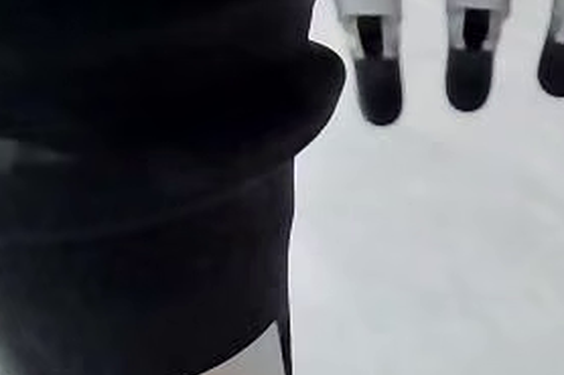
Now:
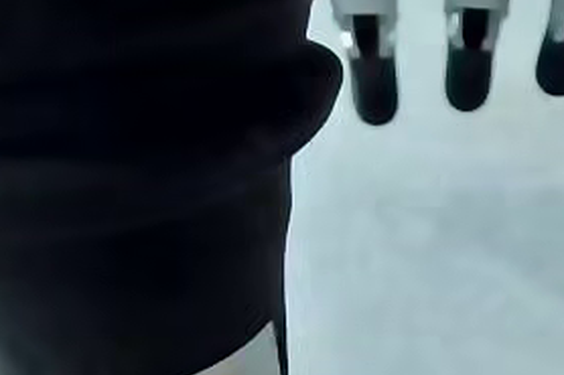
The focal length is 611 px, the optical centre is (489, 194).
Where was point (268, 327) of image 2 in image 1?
on the gripper
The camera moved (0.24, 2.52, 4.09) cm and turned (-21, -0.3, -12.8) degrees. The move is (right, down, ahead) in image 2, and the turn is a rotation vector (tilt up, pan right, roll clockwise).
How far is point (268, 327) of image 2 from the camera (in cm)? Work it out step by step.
Match in image 1: it moves with the camera, so can't triangulate
Estimated depth ≈ 7.2 cm
